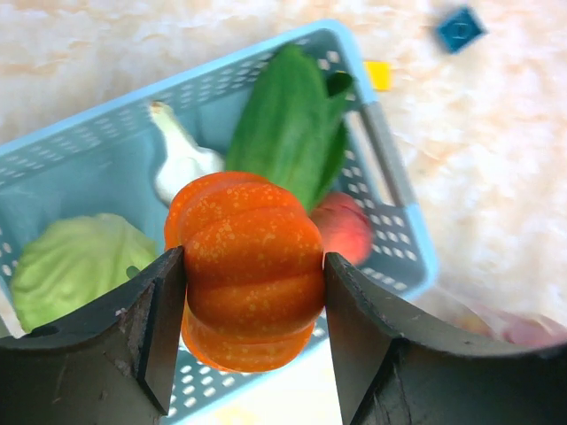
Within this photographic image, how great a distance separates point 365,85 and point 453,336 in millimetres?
232

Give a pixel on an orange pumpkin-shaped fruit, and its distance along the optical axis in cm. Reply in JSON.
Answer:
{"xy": [251, 269], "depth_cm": 12.8}

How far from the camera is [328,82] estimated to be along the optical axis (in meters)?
0.276

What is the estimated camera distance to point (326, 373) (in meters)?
0.371

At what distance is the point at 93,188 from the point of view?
299mm

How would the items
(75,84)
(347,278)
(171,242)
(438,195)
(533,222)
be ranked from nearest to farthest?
(347,278) → (171,242) → (75,84) → (438,195) → (533,222)

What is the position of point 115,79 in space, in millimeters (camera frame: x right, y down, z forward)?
(-138, -109, 302)

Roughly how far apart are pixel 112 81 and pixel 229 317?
0.836ft

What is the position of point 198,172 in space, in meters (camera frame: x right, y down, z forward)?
(-0.069, -0.033, 0.304)

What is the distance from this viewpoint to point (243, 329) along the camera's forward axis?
13.0 centimetres

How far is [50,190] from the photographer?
29.0cm

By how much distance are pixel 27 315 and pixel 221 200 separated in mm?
169

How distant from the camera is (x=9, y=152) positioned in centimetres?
21.5

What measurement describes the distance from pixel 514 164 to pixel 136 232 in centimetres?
38.4

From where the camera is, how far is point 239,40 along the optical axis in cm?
32.9

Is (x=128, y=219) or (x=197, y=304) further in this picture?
(x=128, y=219)

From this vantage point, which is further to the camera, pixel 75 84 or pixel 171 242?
pixel 75 84

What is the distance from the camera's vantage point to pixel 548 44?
0.422 metres
